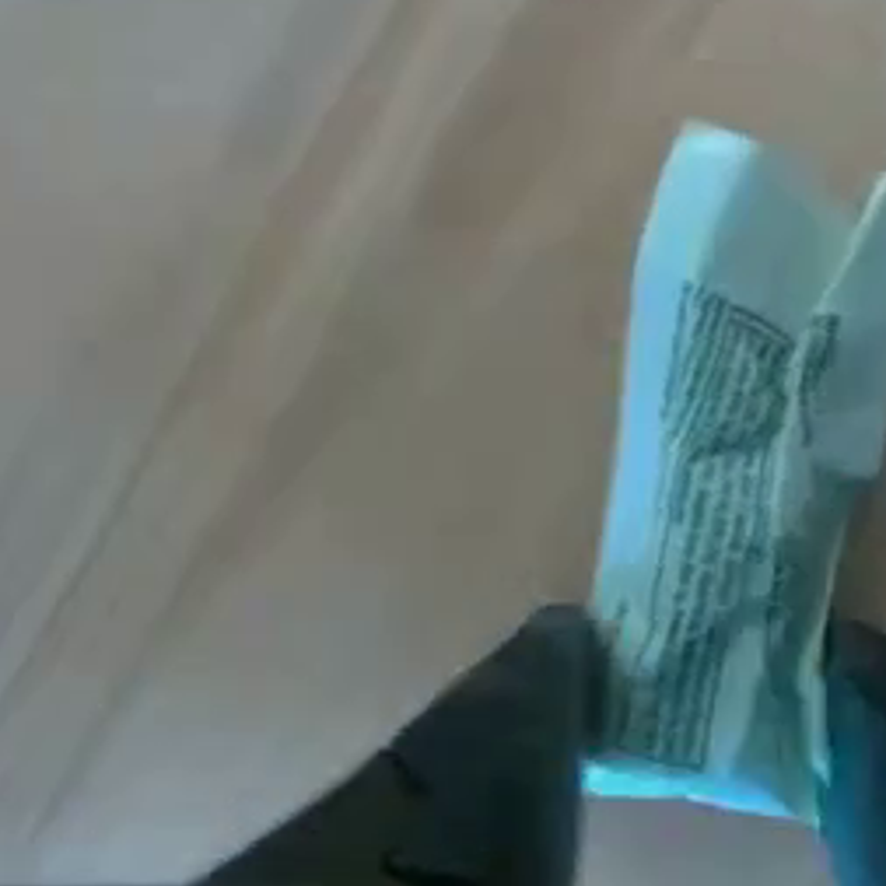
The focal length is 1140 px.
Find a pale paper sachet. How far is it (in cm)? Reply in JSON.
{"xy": [786, 278], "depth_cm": 9.7}
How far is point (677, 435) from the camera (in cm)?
9.7
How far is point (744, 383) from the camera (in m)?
0.097
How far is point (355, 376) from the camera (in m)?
0.104
